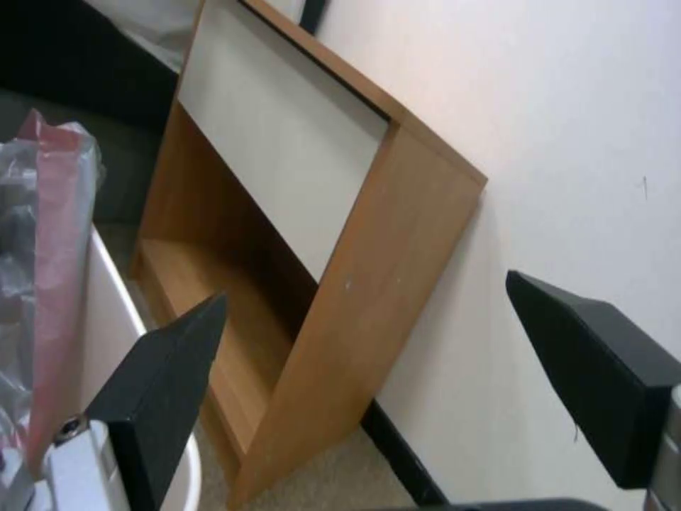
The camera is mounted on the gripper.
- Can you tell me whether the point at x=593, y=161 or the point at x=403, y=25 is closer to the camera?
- the point at x=593, y=161
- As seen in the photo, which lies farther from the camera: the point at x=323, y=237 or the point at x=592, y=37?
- the point at x=592, y=37
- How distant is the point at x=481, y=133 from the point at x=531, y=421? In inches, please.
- 14.3 inches
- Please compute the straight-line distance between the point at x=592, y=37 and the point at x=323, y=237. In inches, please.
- 18.3 inches
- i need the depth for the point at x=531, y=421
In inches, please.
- 21.4 inches
